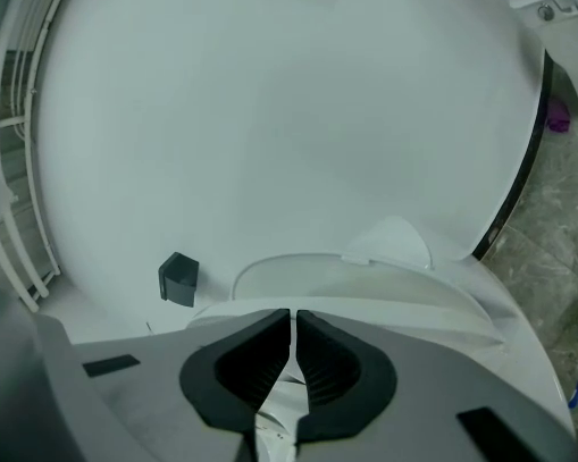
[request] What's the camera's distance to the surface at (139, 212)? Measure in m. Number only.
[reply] 0.517
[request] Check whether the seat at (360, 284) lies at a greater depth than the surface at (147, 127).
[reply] nope
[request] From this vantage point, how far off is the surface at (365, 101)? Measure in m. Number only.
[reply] 0.321
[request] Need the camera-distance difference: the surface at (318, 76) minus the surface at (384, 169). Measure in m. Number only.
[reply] -0.078
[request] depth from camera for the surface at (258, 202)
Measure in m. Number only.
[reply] 0.460
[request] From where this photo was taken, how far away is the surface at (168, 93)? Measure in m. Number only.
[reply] 0.339
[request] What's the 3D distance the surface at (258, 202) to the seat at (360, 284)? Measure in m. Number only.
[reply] 0.346
